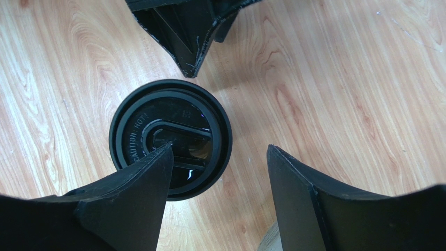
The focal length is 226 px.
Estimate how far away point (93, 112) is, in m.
0.263
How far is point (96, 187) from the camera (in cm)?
8.0
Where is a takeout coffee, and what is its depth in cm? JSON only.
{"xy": [169, 120], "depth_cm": 14.9}
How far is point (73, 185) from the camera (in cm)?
26.3
